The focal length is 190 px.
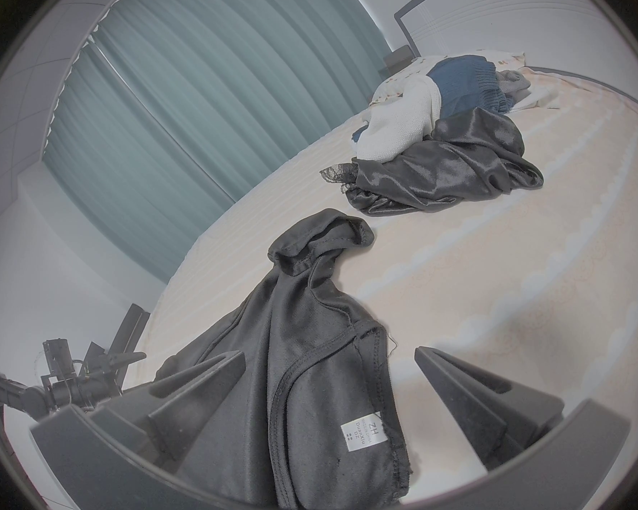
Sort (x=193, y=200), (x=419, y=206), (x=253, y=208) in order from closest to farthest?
(x=419, y=206), (x=253, y=208), (x=193, y=200)

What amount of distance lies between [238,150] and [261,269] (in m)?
1.379

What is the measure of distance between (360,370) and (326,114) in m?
1.535

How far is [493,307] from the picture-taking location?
0.093m

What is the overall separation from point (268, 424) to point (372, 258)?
18.3 centimetres

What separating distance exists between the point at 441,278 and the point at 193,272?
0.800 metres

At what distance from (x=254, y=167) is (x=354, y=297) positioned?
1.525 m

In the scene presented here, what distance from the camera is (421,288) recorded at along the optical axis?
0.448ft

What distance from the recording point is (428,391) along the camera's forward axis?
8.8 cm

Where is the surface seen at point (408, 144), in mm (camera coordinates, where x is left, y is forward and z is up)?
(-114, 207, 143)

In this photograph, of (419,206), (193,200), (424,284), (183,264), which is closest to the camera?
(424,284)

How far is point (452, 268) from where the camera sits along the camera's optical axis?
13.0 centimetres

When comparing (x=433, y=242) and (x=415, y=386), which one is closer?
(x=415, y=386)

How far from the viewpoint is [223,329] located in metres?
0.253

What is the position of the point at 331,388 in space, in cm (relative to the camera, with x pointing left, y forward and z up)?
(-0.9, 12.1, -10.0)

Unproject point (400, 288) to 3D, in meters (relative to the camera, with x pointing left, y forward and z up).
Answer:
(-0.069, 0.148, -0.028)

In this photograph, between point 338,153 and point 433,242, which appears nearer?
point 433,242

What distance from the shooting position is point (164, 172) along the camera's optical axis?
126.7 cm

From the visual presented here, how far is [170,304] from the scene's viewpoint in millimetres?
623

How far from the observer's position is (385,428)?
3.28 inches

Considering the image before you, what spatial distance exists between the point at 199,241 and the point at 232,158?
694 mm

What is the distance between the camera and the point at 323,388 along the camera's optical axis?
12.4 centimetres
